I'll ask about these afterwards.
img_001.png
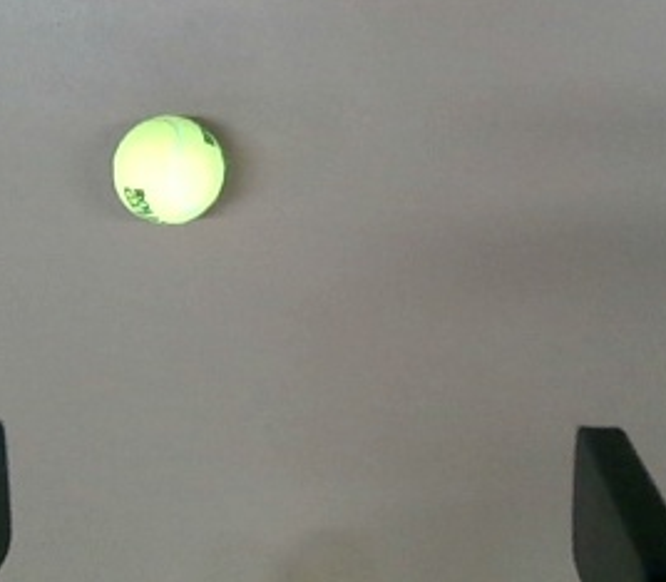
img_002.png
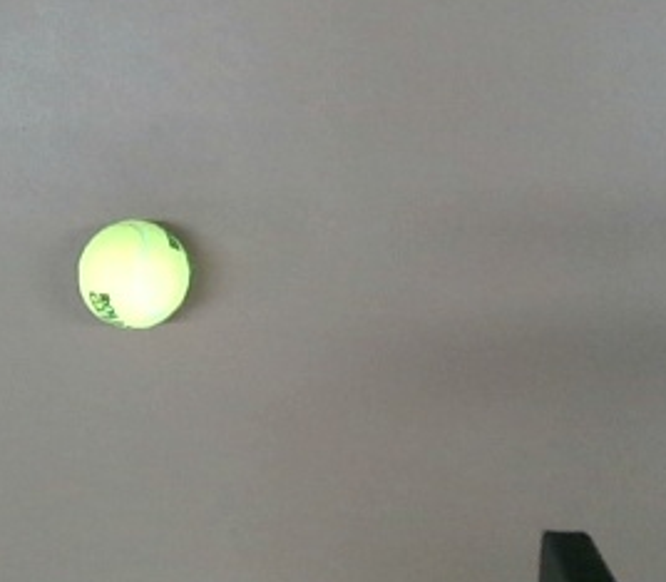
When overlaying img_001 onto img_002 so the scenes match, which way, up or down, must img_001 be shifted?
down

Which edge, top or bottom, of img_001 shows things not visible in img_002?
bottom

